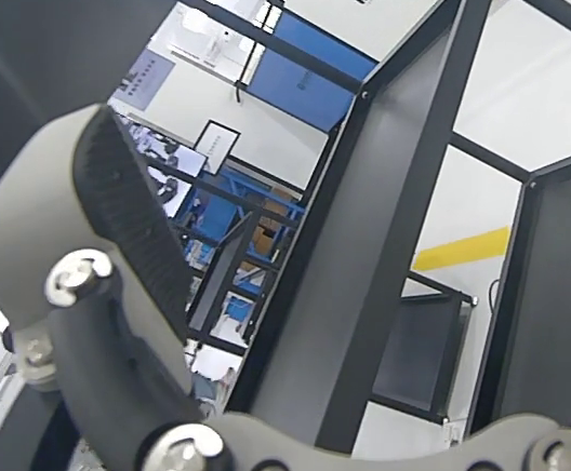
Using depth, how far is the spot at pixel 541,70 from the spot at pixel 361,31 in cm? As the crow flies, the spot at pixel 541,70 to the spot at pixel 361,31 is 166 cm.
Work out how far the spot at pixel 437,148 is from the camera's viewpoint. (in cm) The camera depth at the spot at pixel 437,148 is 41 cm.
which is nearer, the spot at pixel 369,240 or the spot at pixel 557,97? In the comparison between the spot at pixel 369,240 and the spot at pixel 557,97, the closer to the camera is the spot at pixel 369,240.
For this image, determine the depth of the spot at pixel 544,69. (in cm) From the viewpoint of this photo, the spot at pixel 544,69 is 169 cm away.
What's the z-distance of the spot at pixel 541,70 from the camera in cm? From where the picture was taken, the spot at pixel 541,70 is about 170 cm away.
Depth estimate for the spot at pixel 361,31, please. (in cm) The distance between the lens and the spot at pixel 361,31 is 312 cm.
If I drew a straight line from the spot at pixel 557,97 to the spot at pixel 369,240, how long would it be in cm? Straight-line distance, the spot at pixel 557,97 to the spot at pixel 369,240: 146 cm.
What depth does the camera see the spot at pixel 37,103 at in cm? In this image, the depth of the spot at pixel 37,103 is roughly 50 cm.
